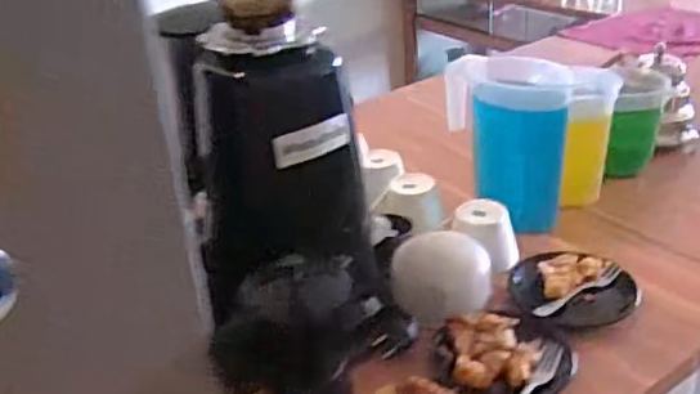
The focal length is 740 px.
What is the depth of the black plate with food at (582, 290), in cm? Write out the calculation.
Edges: (508, 289), (641, 289)
Actual span ≈ 15.3 cm
Span in pixels = 641 - 508 = 133 px
Depth = focal length × actual span / span in pixels = 740 × 15.3 / 133 = 85.1 cm
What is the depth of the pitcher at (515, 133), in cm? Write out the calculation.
Edges: (517, 56), (517, 232)
Actual span ≈ 23.6 cm
Span in pixels = 232 - 56 = 176 px
Depth = focal length × actual span / span in pixels = 740 × 23.6 / 176 = 99.2 cm
